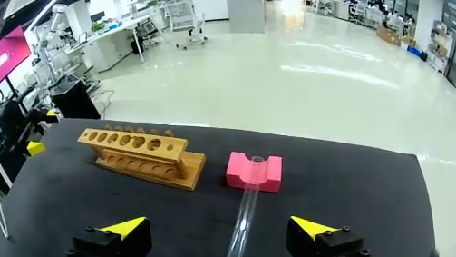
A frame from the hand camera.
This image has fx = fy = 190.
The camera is 27 cm above the tabletop.
